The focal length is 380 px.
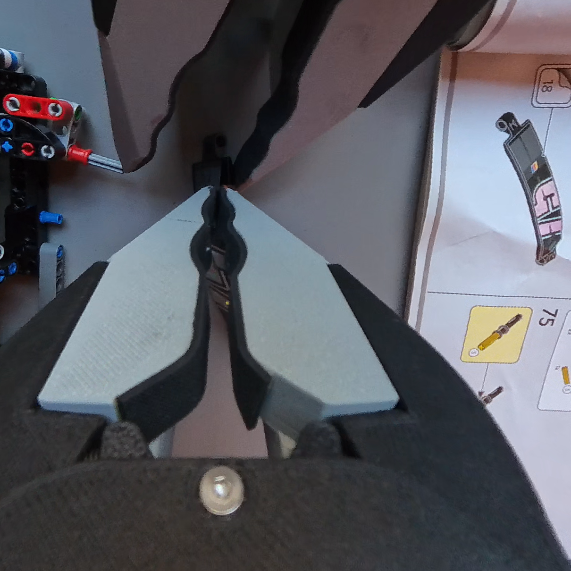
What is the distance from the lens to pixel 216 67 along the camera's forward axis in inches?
5.68

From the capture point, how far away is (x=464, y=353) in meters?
0.204

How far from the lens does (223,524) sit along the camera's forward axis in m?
0.051

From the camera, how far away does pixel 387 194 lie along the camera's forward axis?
17.4 centimetres

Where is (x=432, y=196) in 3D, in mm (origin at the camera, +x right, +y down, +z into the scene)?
(60, -40, 169)

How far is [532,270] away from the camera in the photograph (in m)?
0.189

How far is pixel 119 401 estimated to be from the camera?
6.4 centimetres

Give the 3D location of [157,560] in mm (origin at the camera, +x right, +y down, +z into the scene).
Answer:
(-15, 31, 47)

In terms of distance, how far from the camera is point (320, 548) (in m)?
0.051

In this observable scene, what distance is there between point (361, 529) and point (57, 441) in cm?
4.4

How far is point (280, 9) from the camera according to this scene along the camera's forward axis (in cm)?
13.5

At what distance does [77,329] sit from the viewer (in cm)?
7.3

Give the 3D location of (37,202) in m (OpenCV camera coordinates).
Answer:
(-0.109, -0.037, 0.147)
